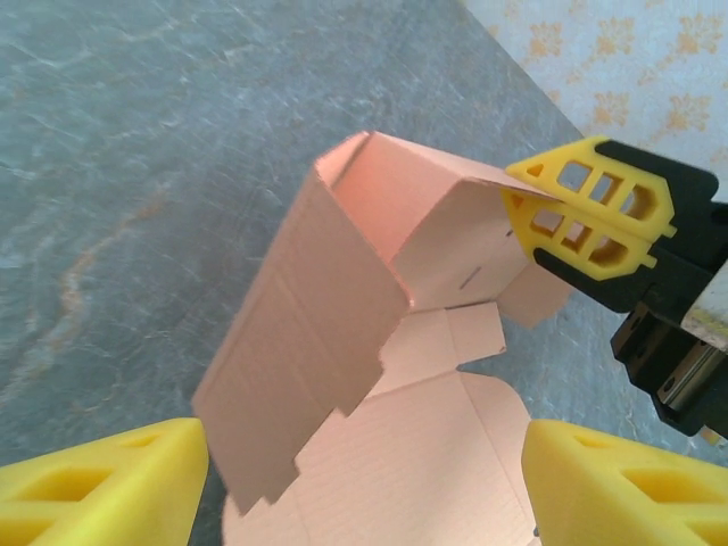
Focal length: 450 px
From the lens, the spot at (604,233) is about 6.1 in away.
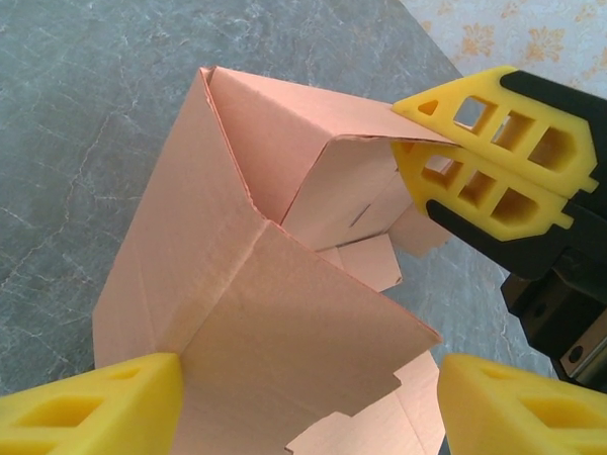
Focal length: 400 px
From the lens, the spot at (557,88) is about 4.2 in away.
